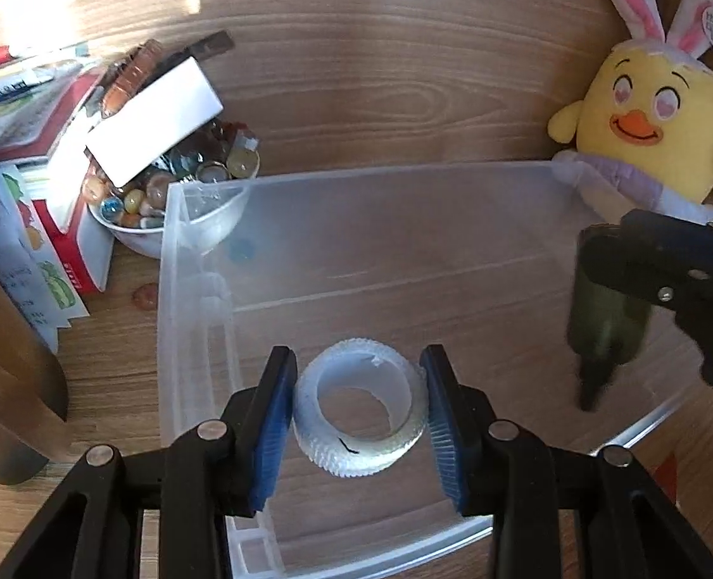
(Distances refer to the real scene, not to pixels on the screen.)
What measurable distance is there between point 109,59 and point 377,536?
307 mm

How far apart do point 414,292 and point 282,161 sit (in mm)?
147

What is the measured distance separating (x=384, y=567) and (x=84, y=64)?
25.6cm

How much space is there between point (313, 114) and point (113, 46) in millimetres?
157

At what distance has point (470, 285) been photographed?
0.240 m

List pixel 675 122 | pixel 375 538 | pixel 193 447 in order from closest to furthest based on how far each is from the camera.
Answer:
pixel 193 447
pixel 375 538
pixel 675 122

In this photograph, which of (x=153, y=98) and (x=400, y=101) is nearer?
(x=153, y=98)

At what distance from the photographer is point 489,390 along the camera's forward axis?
0.635 ft

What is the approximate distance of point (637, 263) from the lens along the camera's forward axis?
114mm

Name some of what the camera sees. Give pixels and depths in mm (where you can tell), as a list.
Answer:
- yellow chick plush (659,128): 213 mm
- clear plastic bin (361,180)
- bottle (604,318): 140 mm

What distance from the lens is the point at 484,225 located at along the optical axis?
0.234 meters

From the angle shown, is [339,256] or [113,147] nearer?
[113,147]

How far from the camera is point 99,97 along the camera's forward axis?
0.535 feet

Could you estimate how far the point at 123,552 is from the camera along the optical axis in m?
0.051

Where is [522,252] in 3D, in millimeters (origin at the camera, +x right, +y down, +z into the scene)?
(119, -25, 262)

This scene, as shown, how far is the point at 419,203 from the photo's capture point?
205 mm

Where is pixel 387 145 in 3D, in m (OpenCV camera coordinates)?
(0.026, -0.119, 0.305)

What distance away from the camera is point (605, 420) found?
0.597ft
